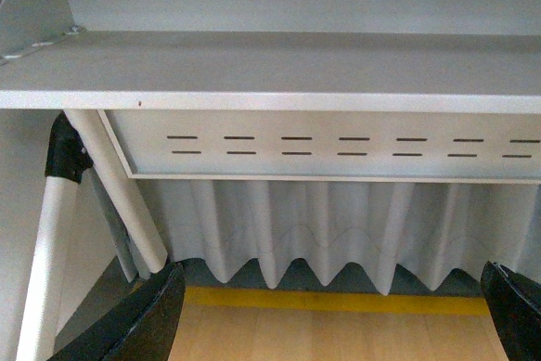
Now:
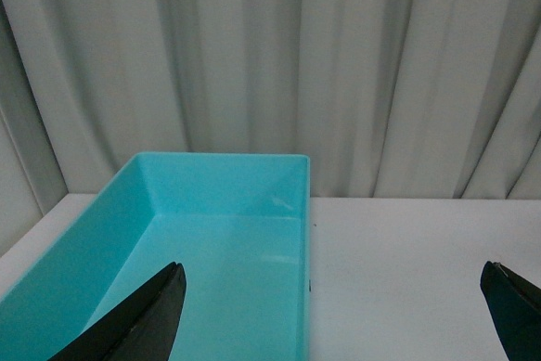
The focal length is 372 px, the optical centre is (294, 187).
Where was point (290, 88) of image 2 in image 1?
hidden
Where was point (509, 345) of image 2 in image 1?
on the gripper
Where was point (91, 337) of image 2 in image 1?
on the gripper
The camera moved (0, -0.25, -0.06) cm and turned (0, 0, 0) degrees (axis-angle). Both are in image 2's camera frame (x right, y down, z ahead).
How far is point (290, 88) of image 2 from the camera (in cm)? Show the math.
Same point in image 1: hidden, so can't triangulate
Estimated depth: about 51.2 cm
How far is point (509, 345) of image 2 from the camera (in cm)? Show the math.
Same point in image 1: it moves with the camera, so can't triangulate
Estimated depth: about 8.9 cm
